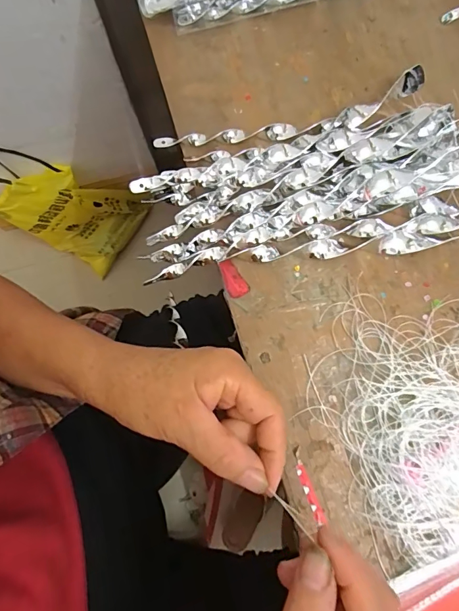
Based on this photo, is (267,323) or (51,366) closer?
(51,366)

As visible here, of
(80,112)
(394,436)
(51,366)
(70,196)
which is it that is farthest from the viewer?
(70,196)

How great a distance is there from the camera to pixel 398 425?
330 mm

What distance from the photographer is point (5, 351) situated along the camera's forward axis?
0.931 ft

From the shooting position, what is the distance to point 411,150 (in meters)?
0.353

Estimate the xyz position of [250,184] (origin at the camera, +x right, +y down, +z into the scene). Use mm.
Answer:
(19, -107, 346)

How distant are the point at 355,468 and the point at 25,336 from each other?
0.257 metres

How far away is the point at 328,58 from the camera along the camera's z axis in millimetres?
417

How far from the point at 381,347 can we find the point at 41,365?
257 millimetres

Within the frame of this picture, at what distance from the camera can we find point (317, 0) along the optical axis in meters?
0.427

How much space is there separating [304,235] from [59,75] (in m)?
0.624

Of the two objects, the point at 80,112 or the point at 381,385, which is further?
the point at 80,112

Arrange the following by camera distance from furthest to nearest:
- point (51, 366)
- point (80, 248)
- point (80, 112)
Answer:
point (80, 248) → point (80, 112) → point (51, 366)

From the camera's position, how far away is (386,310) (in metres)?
0.357

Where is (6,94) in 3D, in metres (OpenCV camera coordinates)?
(-0.400, -0.385, 0.714)

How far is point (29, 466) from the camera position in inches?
11.40

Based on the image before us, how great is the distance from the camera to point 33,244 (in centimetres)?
114.1

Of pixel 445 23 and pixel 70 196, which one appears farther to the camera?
pixel 70 196

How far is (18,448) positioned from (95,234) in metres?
0.910

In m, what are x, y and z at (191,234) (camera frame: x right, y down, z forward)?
(-0.032, -0.064, 0.354)

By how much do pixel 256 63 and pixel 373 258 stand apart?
246 mm

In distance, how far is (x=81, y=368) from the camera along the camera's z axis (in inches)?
10.20

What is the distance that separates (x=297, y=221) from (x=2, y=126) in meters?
0.721
